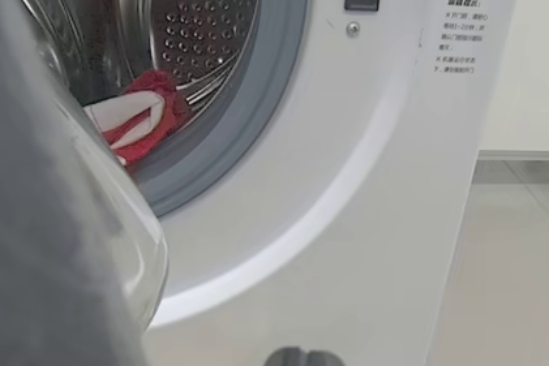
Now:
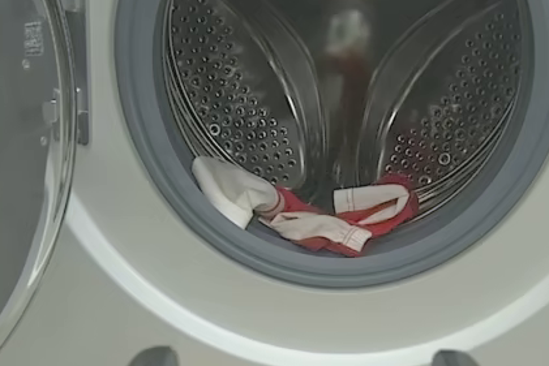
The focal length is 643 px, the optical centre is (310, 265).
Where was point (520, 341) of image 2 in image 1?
[328, 248]
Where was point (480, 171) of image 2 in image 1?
[232, 61]
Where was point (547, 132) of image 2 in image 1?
out of view
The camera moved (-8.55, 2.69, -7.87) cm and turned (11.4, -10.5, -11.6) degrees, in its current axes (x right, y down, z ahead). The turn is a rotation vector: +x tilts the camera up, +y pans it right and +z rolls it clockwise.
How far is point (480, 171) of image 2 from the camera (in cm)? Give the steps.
In image 1: (232, 61)
Lens distortion: small
With the camera's turn undone = (232, 61) rotated by (-11.4, 10.5, 11.6) degrees = (379, 195)
Disparity in x = 379 - 480 = -101 px
Pixels from centre = 379 - 310 = 69 px
Depth = (focal length * move right - pixels from centre * move ahead) / disparity = (643 * (-8.55) - 69 * (-7.87)) / (-101) = (-5497.65 - (-543.03)) / (-101) = -4954.62 / (-101) = 49.1 cm
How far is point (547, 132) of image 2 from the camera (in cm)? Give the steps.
In image 1: out of view, so can't triangulate
Depth ≈ 44.7 cm
